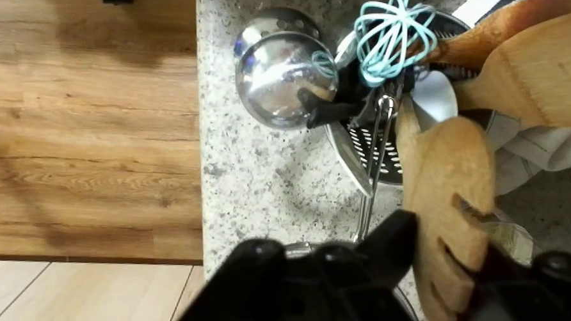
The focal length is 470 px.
the wooden spoon at <450, 171> distance from the surface at <547, 219> = 47 centimetres
the counter at <297, 181> observed depth = 52 centimetres
the surface at <547, 219> or the wooden spoon at <450, 171> in front = the wooden spoon at <450, 171>
the surface at <372, 0> depth from viewpoint = 45 centimetres
the surface at <290, 210> z distance from camera = 53 centimetres
